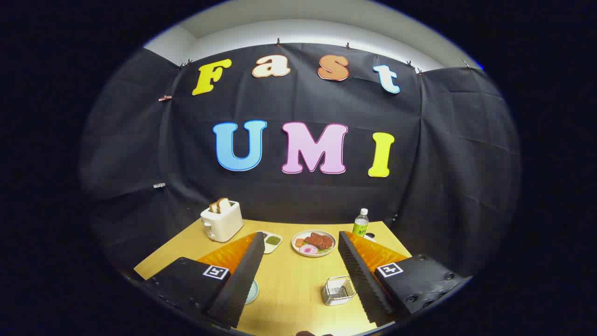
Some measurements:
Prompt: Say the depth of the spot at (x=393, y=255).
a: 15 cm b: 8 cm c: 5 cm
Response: b

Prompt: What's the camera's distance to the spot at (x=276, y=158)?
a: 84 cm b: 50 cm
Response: a

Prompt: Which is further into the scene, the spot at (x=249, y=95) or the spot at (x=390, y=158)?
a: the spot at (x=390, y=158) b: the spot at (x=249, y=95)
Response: a

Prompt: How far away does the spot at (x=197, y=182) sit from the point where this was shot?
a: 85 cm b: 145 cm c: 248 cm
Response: a

